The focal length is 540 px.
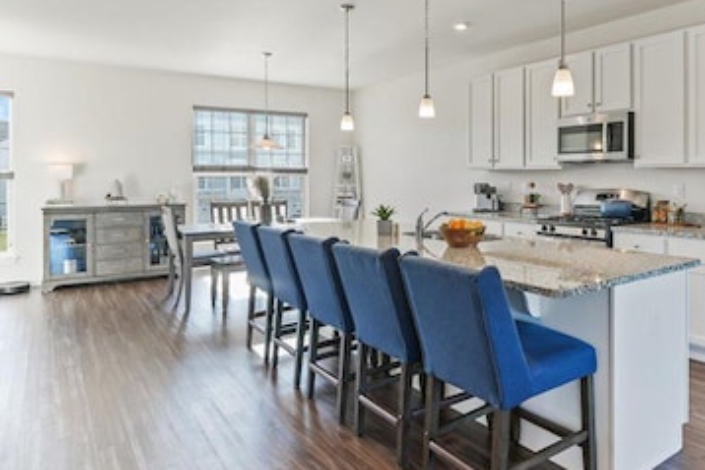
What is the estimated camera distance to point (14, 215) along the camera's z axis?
6.98m

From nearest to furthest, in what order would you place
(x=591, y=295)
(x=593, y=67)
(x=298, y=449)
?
(x=591, y=295)
(x=298, y=449)
(x=593, y=67)

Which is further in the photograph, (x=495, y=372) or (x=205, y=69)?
(x=205, y=69)

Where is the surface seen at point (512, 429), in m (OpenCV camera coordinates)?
(0.77, 0.91, 2.58)

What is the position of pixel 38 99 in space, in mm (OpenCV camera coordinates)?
(-3497, -1603, 6837)

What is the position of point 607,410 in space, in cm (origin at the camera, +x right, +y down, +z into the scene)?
(106, 72, 217)

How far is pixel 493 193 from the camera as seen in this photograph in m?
5.78

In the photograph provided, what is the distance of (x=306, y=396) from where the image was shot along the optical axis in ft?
11.3

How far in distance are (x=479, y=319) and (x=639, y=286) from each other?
31.3 inches

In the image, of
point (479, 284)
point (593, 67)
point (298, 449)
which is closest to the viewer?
point (479, 284)

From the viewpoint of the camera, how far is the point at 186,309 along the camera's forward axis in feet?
18.0

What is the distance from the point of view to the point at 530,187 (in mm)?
5471

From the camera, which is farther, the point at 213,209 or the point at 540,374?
the point at 213,209

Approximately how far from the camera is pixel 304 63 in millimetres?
6587

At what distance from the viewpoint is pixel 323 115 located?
8387 mm

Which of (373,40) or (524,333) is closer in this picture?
(524,333)

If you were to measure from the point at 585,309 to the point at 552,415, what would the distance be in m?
0.53

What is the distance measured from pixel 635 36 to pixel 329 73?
4047mm

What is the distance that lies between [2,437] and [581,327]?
2.87 m

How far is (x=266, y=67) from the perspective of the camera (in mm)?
6894

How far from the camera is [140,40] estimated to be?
570 cm

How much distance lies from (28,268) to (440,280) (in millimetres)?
6395

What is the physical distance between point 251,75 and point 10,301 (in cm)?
366
